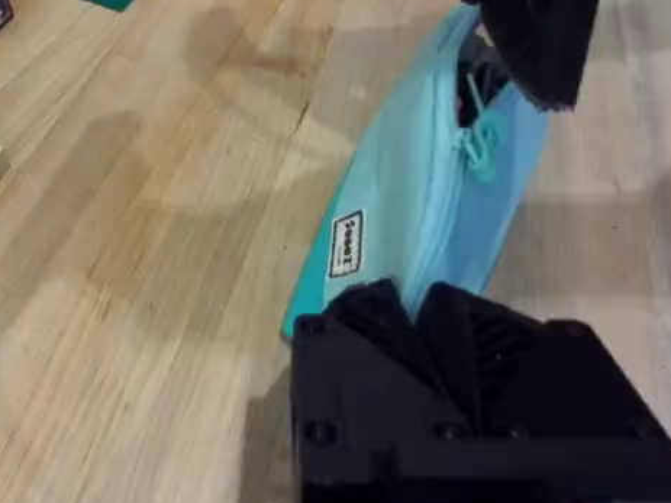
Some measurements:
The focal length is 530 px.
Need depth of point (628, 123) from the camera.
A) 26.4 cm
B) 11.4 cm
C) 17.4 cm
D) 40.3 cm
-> D
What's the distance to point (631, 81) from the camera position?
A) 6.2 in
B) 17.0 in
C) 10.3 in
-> B
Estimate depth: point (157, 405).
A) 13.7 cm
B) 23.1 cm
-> B
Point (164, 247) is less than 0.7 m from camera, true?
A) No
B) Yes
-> B
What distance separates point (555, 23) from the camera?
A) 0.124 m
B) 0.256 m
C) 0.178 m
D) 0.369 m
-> C
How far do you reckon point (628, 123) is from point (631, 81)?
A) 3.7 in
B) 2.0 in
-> B
